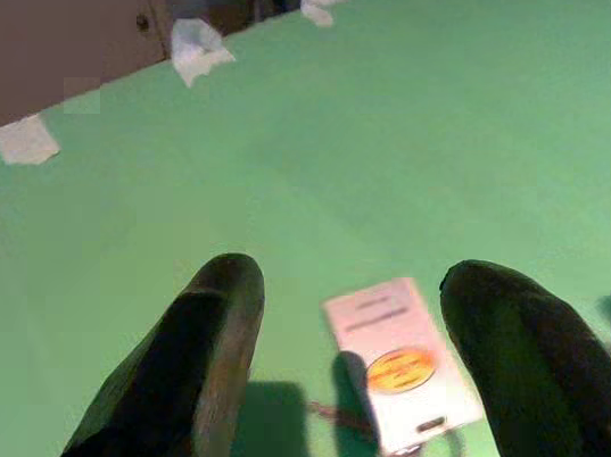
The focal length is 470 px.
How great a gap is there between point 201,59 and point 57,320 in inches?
8.50

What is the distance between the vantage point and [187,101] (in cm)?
32.9

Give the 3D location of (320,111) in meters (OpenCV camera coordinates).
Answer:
(0.010, -0.080, 0.320)

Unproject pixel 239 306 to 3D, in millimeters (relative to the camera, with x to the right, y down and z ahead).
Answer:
(-12, 14, 81)

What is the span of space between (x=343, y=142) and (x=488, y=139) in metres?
0.097

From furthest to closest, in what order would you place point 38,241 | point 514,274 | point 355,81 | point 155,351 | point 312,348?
point 355,81 > point 38,241 > point 312,348 > point 514,274 > point 155,351

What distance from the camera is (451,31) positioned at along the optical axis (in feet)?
1.220

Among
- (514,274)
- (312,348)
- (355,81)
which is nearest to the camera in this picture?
(514,274)

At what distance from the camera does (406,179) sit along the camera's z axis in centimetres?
28.4

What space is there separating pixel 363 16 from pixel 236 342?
36.8 cm

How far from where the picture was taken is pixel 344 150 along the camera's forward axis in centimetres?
29.9

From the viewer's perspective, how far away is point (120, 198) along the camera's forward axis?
0.282 meters

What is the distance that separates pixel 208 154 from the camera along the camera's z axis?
11.82 inches

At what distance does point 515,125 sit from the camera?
31.0cm

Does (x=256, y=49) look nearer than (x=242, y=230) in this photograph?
No

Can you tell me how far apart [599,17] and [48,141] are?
17.24 inches

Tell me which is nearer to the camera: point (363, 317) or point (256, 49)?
point (363, 317)

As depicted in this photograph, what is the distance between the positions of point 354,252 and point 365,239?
0.011 metres

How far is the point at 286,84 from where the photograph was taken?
337mm

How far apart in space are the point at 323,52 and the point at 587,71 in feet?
0.657

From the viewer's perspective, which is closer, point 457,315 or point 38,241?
point 457,315

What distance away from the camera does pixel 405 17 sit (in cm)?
38.3

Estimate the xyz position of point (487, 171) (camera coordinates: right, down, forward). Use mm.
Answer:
(114, -36, 287)
